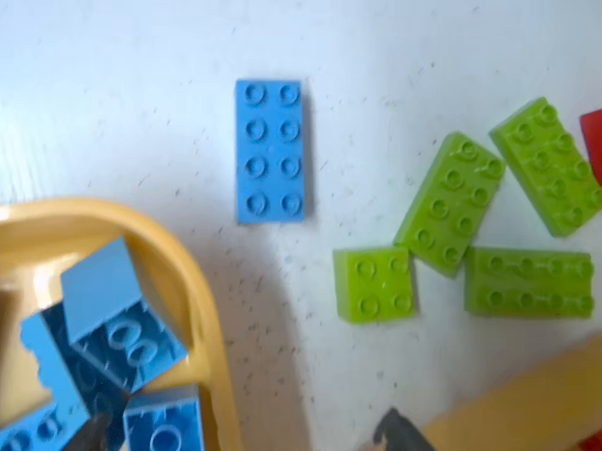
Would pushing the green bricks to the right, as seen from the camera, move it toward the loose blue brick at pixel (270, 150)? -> no
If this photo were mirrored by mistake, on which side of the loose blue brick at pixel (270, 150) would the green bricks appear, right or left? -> left
